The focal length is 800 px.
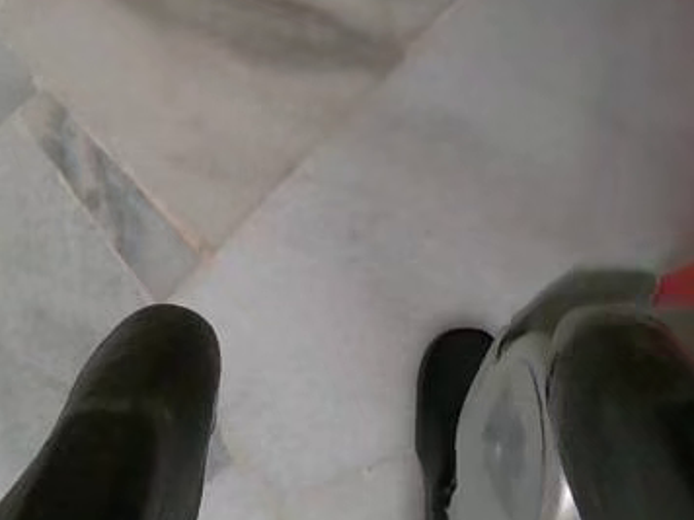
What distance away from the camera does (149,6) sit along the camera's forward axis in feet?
2.090

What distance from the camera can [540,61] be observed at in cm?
62.4

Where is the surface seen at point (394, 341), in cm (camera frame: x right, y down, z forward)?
(3.6, 6.3, 60.5)

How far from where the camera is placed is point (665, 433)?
73mm

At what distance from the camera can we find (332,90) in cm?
62.7

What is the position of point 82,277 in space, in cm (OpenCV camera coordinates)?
(-20.8, 1.4, 61.8)

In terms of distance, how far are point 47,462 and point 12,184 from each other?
2.021ft

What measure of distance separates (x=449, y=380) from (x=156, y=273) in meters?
0.240

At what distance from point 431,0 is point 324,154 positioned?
0.146 meters

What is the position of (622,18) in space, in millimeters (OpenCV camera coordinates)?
(211, -184, 625)

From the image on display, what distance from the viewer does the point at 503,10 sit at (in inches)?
24.75

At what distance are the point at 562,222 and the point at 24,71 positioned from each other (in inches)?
17.25

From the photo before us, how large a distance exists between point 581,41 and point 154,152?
340 mm

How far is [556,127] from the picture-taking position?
0.618 meters

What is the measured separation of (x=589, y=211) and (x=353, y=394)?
8.95 inches

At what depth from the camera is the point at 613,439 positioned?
0.082 m

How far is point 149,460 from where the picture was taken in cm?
6.6

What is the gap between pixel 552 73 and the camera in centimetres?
62.3
